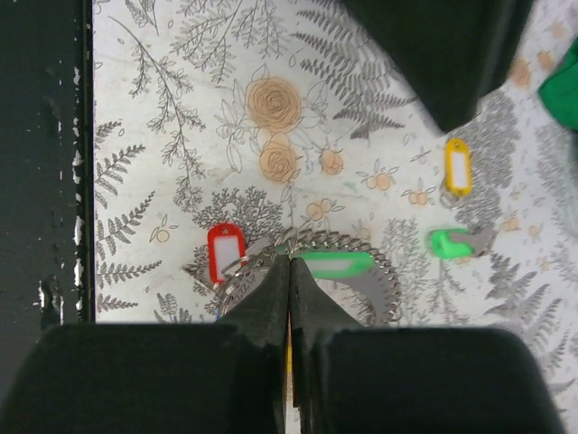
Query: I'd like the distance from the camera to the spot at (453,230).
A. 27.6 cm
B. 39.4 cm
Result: A
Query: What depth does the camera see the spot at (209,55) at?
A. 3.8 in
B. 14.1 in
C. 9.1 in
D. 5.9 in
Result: C
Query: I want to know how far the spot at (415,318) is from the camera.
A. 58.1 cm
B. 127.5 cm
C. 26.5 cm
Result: C
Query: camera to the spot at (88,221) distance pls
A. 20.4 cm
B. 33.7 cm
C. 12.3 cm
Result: A
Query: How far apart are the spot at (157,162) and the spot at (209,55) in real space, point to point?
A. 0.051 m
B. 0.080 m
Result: B
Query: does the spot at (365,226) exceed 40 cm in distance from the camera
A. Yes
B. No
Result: B
